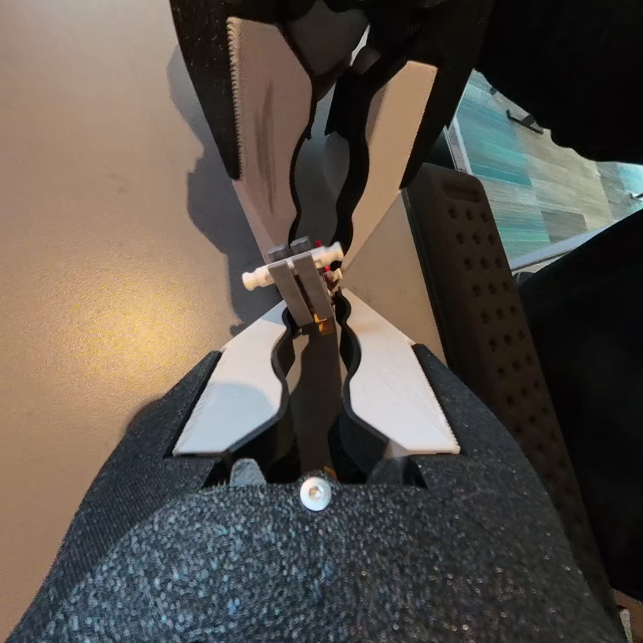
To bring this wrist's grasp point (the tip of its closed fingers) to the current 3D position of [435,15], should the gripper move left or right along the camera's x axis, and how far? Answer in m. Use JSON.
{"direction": "right", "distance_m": 0.035}

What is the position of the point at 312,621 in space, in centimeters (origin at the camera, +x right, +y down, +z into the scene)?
(-0.1, 4.2, 3.8)

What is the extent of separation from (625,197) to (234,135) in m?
4.80

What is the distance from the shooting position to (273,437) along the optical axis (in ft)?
0.23

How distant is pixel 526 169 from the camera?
2.10 meters

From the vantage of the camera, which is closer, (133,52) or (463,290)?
(133,52)

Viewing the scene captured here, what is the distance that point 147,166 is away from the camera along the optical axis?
0.434 ft

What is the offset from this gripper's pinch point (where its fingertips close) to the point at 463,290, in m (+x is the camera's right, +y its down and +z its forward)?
(0.107, -0.008, 0.053)

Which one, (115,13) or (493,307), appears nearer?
(115,13)

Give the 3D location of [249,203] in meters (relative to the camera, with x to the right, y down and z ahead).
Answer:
(-0.028, -0.046, 0.105)

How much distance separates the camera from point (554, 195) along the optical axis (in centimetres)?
225.8

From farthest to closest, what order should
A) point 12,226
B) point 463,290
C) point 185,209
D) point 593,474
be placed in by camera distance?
1. point 593,474
2. point 463,290
3. point 185,209
4. point 12,226

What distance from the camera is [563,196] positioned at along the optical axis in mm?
2360

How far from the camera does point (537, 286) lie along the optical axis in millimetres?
318

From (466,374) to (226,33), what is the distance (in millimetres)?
219

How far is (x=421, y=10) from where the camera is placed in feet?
0.27

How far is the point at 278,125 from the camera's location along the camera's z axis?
0.09 m

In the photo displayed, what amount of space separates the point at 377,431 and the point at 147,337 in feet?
0.35

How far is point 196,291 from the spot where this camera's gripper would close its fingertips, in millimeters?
64

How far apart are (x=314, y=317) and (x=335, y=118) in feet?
0.31

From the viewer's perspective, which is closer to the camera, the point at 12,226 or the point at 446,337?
the point at 12,226

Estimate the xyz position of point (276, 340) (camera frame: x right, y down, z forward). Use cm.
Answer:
(-1.6, 0.7, 9.7)

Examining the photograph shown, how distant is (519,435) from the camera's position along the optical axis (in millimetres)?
199

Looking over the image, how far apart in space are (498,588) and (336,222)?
0.18m

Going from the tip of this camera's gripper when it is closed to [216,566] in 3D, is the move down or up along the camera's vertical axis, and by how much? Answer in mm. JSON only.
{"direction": "down", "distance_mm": 54}

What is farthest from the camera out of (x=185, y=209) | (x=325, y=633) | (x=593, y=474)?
(x=593, y=474)

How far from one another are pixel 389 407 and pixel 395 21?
0.12m
